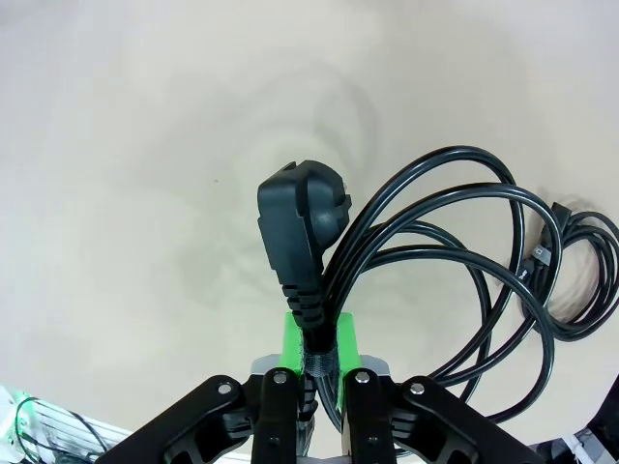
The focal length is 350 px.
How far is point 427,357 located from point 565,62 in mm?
281

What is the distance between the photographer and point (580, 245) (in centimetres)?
25.4

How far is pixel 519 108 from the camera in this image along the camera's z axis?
219 millimetres

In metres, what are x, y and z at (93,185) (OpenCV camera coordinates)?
(-0.159, -0.041, 0.220)

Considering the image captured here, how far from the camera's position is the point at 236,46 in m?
0.201

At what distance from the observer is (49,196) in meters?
0.219

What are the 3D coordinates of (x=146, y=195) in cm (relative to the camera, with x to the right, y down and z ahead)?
(-11.5, -3.2, 22.5)

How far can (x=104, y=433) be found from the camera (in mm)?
477

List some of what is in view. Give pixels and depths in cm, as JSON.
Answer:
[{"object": "plug", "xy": [300, 217], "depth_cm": 10.8}]

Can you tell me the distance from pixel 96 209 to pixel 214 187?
0.313 feet

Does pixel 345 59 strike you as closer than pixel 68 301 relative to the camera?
Yes

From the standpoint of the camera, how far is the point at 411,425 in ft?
0.296

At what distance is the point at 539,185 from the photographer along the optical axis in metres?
0.237

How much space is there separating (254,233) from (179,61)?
0.427 ft

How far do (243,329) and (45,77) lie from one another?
25.6cm

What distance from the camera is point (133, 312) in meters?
0.250

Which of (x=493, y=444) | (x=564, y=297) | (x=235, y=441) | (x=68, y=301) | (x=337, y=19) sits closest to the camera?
(x=493, y=444)

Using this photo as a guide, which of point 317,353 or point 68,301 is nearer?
point 317,353
